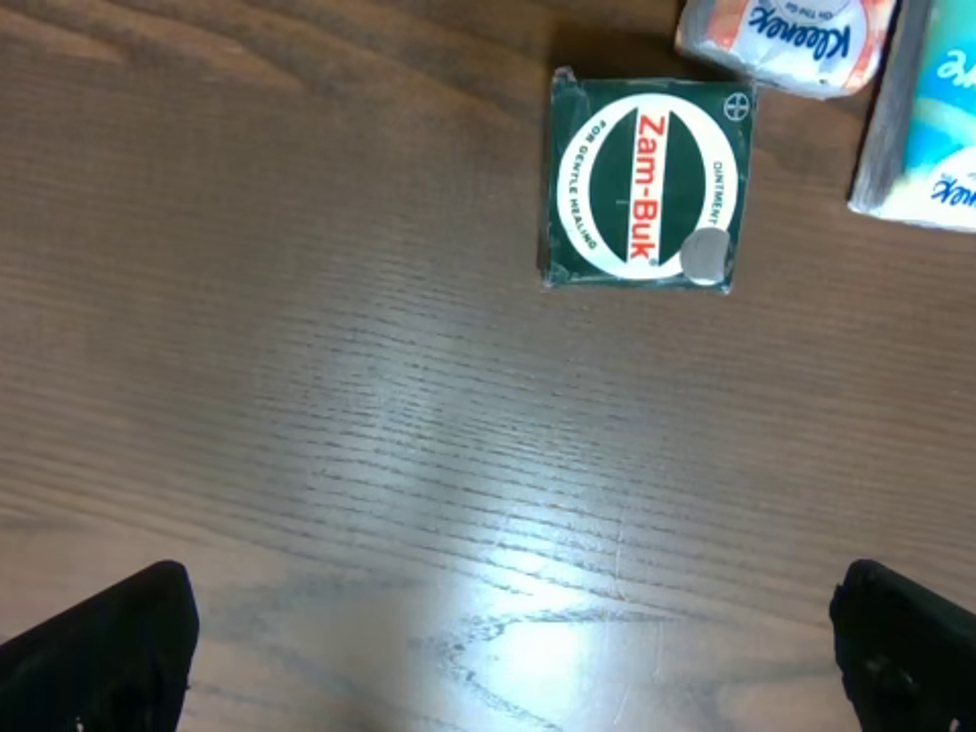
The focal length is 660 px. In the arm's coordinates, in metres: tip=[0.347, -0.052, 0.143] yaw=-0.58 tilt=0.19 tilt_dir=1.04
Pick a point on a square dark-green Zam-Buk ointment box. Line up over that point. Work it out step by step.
Square dark-green Zam-Buk ointment box: at (649, 163)
Spot straight below the gripper: (508, 352)
Error right in the image ≈ 0.042 m
Error up in the image ≈ 0.066 m
Image right, in the arm's axes = (cos(yaw), sin(yaw)) = (cos(-0.58), sin(-0.58)) = (0.836, -0.548)
Image up, in the arm's axes = (-sin(yaw), cos(yaw)) = (0.548, 0.836)
Move = error right × image right + error up × image up = 0.042 × (0.836, -0.548) + 0.066 × (0.548, 0.836) = (0.071, 0.032) m
Target = tip + move = (0.347, -0.052) + (0.071, 0.032) = (0.418, -0.020) m
Length of the move = √(0.071² + 0.032²) = 0.078 m
Lined up already (within 0.02 m)? 0.078 ≥ 0.02, so no
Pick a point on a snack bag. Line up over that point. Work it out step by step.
Snack bag: at (802, 43)
Spot straight below the gripper: (508, 352)
Error right in the image ≈ 0.082 m
Error up in the image ≈ 0.099 m
Image right, in the arm's axes = (cos(yaw), sin(yaw)) = (cos(-0.58), sin(-0.58)) = (0.836, -0.548)
Image up, in the arm's axes = (-sin(yaw), cos(yaw)) = (0.548, 0.836)
Move = error right × image right + error up × image up = 0.082 × (0.836, -0.548) + 0.099 × (0.548, 0.836) = (0.123, 0.038) m
Target = tip + move = (0.347, -0.052) + (0.123, 0.038) = (0.470, -0.014) m
Length of the move = √(0.123² + 0.038²) = 0.129 m
Lined up already (within 0.02 m)? 0.129 ≥ 0.02, so no
